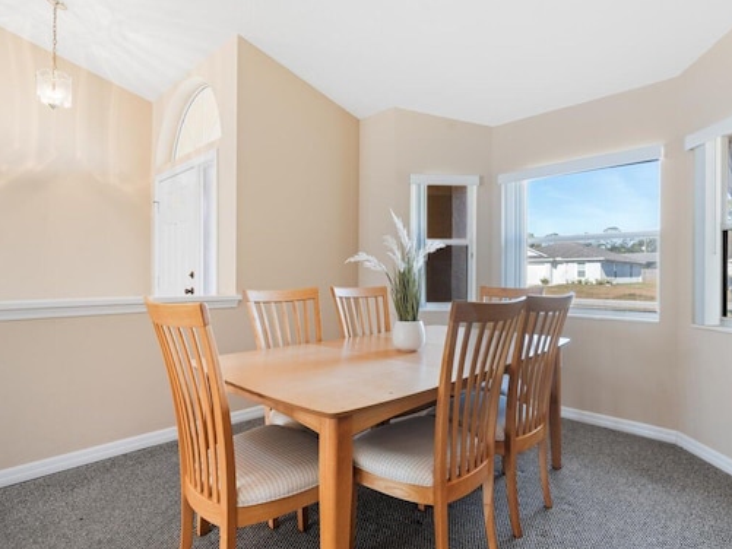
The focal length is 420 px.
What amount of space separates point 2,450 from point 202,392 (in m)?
1.79

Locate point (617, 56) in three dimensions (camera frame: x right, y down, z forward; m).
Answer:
(1.63, -1.41, 2.59)

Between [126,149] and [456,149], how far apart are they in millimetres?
3456

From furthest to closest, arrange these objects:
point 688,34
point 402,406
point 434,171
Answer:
point 434,171 > point 688,34 > point 402,406

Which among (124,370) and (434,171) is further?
(434,171)

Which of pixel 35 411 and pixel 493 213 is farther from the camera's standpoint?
pixel 493 213

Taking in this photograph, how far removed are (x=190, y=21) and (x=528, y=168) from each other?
282cm

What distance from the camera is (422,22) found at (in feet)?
8.80

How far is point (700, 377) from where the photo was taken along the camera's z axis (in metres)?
2.45

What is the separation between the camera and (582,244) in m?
3.20

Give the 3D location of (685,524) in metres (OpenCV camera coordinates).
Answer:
(1.43, 1.12, 1.77)

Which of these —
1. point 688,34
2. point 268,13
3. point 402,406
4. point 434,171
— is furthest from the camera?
point 434,171

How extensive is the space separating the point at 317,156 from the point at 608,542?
322 centimetres

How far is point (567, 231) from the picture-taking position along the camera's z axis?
3.28m

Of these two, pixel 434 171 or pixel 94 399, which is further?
pixel 434 171

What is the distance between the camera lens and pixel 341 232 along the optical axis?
12.5 ft

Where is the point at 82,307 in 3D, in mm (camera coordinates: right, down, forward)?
(-1644, 192, 2564)

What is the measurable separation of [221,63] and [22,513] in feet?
10.2

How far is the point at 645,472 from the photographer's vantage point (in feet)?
7.39

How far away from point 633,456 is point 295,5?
141 inches

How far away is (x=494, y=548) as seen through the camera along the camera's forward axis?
1.55 meters

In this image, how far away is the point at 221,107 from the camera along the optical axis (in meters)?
3.36

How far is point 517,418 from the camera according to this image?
175 centimetres
